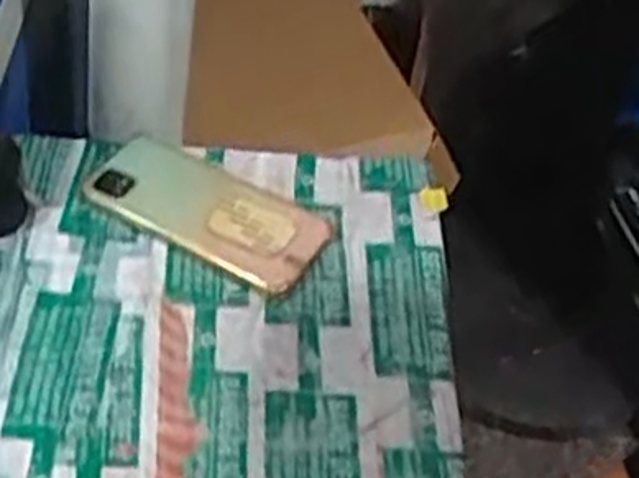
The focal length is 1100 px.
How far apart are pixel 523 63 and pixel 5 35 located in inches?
39.16

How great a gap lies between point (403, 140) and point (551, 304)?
1.928ft

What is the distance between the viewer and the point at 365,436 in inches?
25.59

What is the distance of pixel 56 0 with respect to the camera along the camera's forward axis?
1.035 metres

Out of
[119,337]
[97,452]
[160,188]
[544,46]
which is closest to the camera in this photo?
[97,452]

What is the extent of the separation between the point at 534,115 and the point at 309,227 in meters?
0.952

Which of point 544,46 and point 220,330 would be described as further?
point 544,46

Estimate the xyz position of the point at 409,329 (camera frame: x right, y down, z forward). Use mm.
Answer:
(57, 57, 710)

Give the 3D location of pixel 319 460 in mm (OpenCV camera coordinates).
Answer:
(0, 127, 640)

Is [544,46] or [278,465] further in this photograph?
[544,46]

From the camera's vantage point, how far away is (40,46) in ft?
3.547

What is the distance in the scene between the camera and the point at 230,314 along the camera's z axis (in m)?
0.704

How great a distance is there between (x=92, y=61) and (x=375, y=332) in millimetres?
281

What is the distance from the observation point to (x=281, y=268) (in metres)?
0.726

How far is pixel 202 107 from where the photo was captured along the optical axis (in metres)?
1.370

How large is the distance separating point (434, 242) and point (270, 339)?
0.143m

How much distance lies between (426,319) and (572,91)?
1015mm

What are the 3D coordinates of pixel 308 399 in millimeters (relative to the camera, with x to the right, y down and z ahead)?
(-7, 96, 665)

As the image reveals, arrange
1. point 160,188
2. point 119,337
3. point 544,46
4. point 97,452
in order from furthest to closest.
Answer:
point 544,46
point 160,188
point 119,337
point 97,452

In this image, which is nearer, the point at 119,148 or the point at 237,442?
the point at 237,442

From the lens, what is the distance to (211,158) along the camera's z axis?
2.612ft

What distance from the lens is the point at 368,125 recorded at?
163.0cm

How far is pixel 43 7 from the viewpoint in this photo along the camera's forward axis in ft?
3.358
